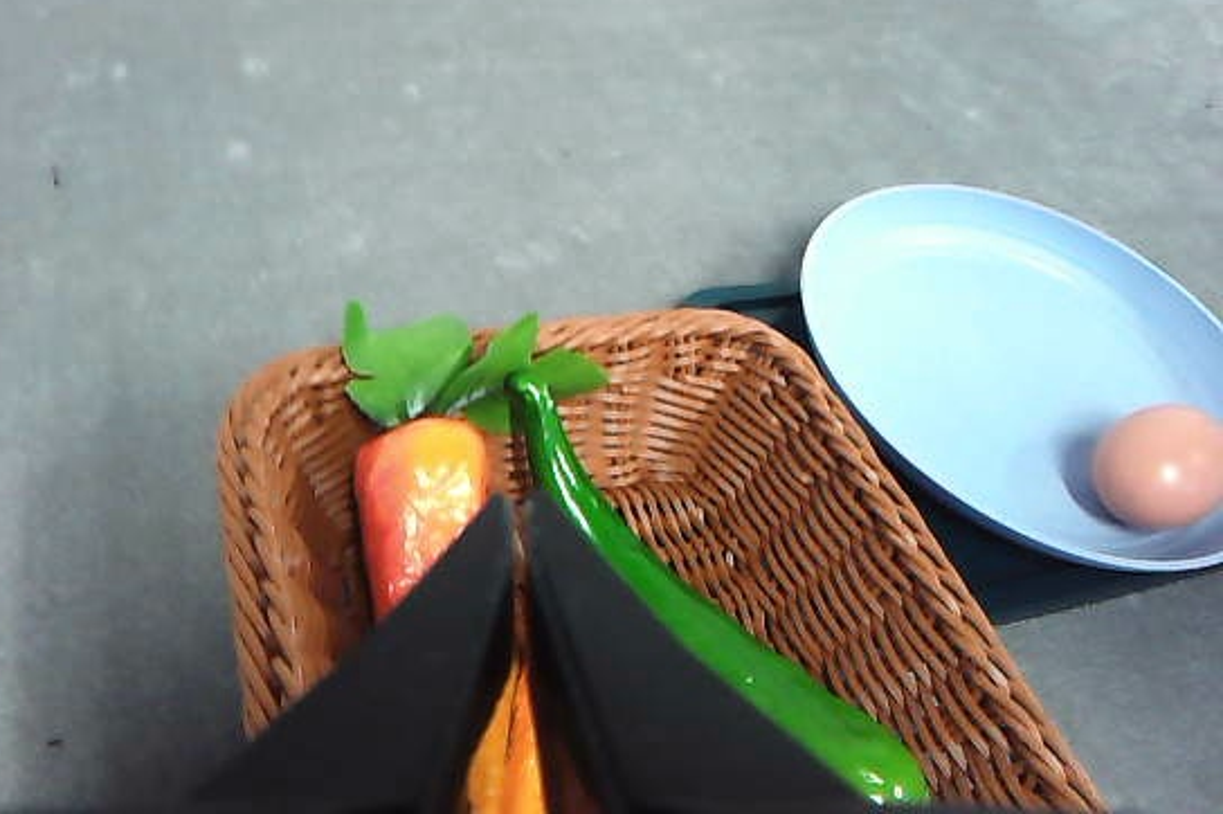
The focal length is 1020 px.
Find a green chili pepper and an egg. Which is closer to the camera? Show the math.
Green chili pepper: at (826, 725), depth ≈ 28.3 cm
Egg: at (1161, 459), depth ≈ 38.8 cm
Compare the depths: 28.3 < 38.8
Closer: green chili pepper
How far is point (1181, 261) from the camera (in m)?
0.547
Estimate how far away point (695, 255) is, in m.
0.483
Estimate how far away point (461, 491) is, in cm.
28.7
